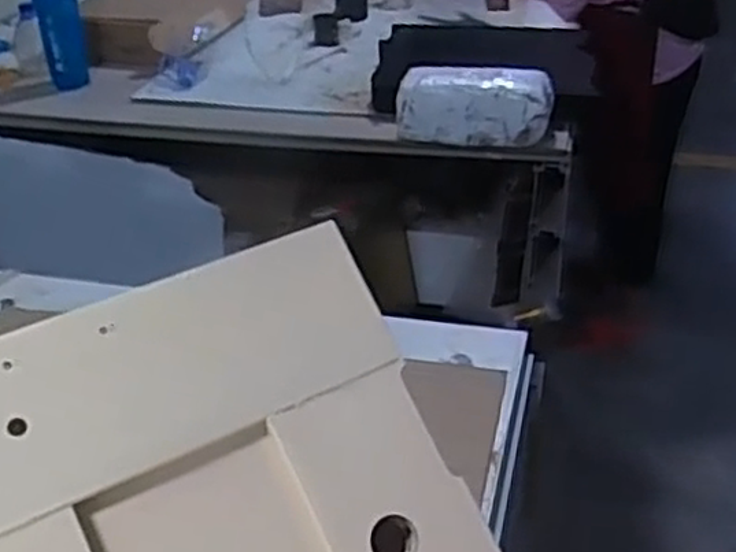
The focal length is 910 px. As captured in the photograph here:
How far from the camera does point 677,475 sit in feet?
8.384

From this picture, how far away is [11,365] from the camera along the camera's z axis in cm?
24.9

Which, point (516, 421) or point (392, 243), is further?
point (392, 243)

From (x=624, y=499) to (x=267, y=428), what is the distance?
2.474 m

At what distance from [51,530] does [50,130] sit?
1.703m

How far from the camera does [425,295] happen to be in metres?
2.267

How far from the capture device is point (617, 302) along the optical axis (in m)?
2.688

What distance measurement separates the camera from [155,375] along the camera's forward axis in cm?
26.0

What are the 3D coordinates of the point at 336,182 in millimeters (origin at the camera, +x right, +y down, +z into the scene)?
(-73, -217, 2130)

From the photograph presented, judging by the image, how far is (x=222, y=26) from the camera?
2.121 m

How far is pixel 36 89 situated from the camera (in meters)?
1.851

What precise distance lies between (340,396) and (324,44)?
6.154 ft

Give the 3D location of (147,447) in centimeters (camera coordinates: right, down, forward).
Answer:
(-6.1, 4.8, 25.4)

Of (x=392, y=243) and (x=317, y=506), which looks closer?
(x=317, y=506)

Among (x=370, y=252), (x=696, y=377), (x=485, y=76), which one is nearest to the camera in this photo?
(x=485, y=76)

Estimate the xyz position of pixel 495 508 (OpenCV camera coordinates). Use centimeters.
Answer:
(12.4, 22.7, 88.2)

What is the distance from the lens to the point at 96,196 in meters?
1.797

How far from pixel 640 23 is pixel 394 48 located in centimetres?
59.7

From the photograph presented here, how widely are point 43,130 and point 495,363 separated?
1160mm

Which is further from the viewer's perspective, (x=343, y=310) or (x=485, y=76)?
(x=485, y=76)

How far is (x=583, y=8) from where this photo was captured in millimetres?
2096

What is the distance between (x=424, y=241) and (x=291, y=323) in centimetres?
192.3

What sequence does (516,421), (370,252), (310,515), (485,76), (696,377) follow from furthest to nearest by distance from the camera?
(696,377)
(370,252)
(485,76)
(516,421)
(310,515)
